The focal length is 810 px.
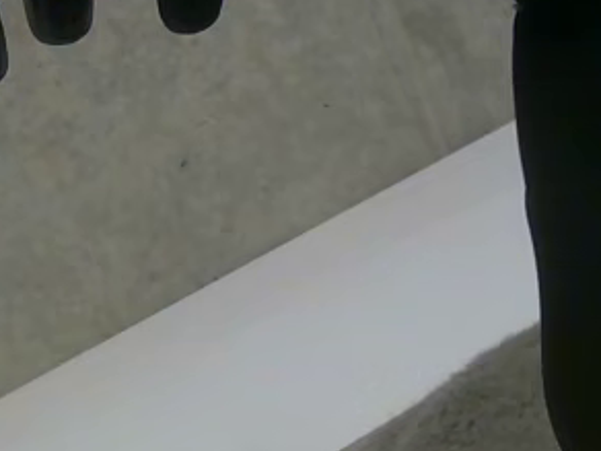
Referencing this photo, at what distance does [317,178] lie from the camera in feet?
2.343

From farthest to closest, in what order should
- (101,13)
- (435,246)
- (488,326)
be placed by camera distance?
(101,13), (435,246), (488,326)

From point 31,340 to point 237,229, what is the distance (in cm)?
20.1

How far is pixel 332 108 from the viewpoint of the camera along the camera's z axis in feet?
2.329

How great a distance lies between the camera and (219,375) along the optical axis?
18.87 inches

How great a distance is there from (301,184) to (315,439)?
38.2 centimetres

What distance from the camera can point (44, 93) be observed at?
2.123 ft

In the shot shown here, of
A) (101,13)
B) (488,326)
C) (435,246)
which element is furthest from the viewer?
(101,13)

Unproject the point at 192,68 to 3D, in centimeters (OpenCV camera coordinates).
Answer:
(-8.9, -12.6, 67.5)

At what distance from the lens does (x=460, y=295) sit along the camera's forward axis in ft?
1.449

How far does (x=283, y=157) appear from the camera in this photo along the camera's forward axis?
704 millimetres

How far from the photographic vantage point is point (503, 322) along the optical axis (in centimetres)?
38.7

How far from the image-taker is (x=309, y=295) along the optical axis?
0.550 m

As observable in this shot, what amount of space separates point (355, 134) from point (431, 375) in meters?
0.380

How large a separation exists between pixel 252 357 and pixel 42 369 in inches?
10.61

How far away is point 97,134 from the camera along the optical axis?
66.2cm

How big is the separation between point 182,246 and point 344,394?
0.337 meters

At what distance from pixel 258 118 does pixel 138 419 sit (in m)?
0.310

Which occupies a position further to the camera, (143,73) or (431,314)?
(143,73)

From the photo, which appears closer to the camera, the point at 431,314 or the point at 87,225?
the point at 431,314

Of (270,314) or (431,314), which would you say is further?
(270,314)

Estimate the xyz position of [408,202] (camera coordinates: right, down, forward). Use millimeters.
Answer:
(84, -16, 658)

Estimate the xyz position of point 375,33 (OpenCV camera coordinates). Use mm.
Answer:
(61, -157, 711)
